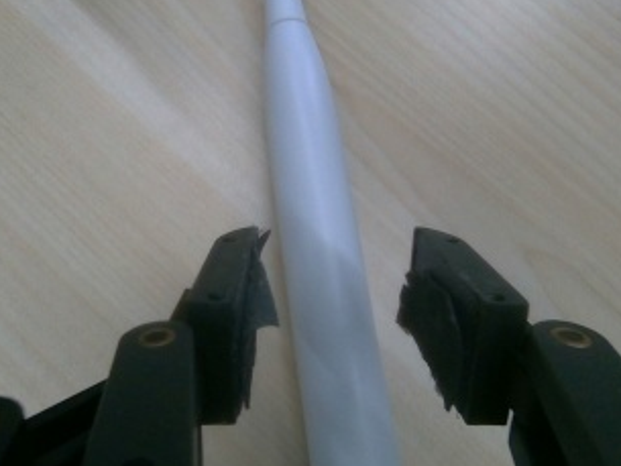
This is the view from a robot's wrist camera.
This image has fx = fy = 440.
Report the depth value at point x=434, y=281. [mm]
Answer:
approximately 85 mm
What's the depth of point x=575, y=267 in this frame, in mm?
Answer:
approximately 171 mm
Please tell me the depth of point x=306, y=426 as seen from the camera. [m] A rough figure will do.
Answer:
approximately 0.14 m
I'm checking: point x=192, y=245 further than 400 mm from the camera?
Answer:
no
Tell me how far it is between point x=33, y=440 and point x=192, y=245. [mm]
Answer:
approximately 98 mm
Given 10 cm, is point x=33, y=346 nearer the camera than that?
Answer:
no
